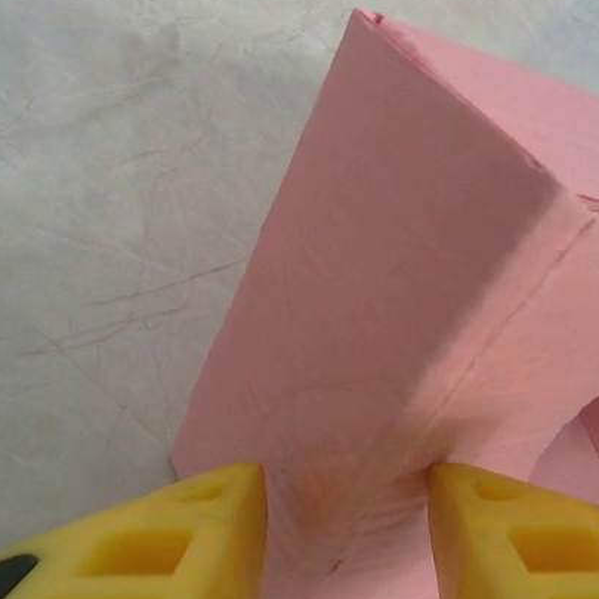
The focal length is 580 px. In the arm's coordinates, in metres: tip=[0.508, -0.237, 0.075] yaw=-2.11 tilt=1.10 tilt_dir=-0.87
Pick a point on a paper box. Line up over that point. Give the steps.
Paper box: at (426, 259)
Spot straight below the gripper: (348, 495)
Offset right in the picture ≈ -0.013 m (measured parallel to the ground, though from here the point appears right of the landing spot)
Offset up in the picture ≈ 0.020 m
Picture right, in the arm's axes = (cos(yaw), sin(yaw)) = (cos(-2.11), sin(-2.11)) = (-0.513, -0.858)
Picture up, in the arm's axes = (-sin(yaw), cos(yaw)) = (0.858, -0.513)
Move = offset right × picture right + offset up × picture up = -0.013 × (-0.513, -0.858) + 0.020 × (0.858, -0.513) = (0.024, 0.001) m
New position = tip + move = (0.508, -0.237) + (0.024, 0.001) = (0.532, -0.236) m
Distance to move = √(0.024² + 0.001²) = 0.024 m
Lined up already (within 0.02 m)? 0.024 ≥ 0.02, so no
